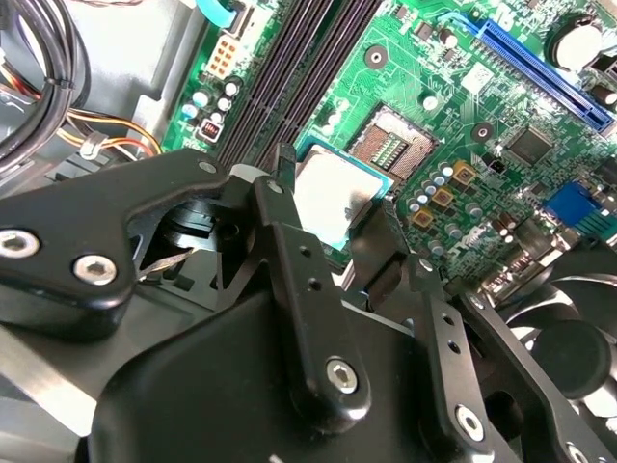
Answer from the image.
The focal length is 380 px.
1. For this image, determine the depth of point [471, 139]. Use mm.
218 mm.
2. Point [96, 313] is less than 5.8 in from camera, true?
Yes.
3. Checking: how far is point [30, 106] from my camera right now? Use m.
0.174 m.
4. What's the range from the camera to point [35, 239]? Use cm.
6.3 cm.
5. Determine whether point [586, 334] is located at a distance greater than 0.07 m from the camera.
Yes.
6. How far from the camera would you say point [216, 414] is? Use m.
0.057 m.
